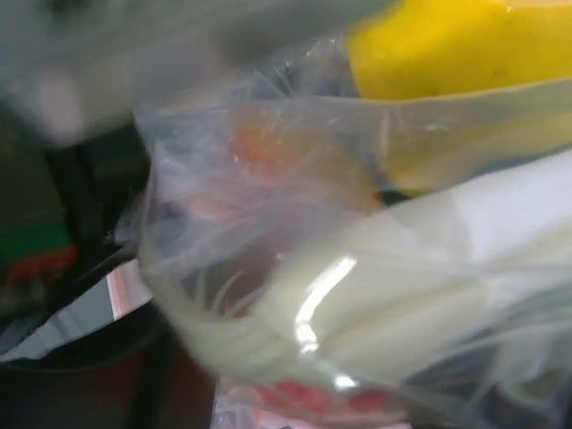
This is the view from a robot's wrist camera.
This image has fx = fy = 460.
the surface at 100,357 camera depth: 7.4 centimeters.
the surface at 165,376 camera depth: 8.1 centimeters.
the surface at 68,328 camera depth: 24.6 centimeters.
the surface at 125,330 camera depth: 8.9 centimeters.
the surface at 159,387 camera depth: 7.7 centimeters.
the surface at 158,424 camera depth: 7.7 centimeters.
estimated depth of the surface at 96,291: 23.4 centimeters.
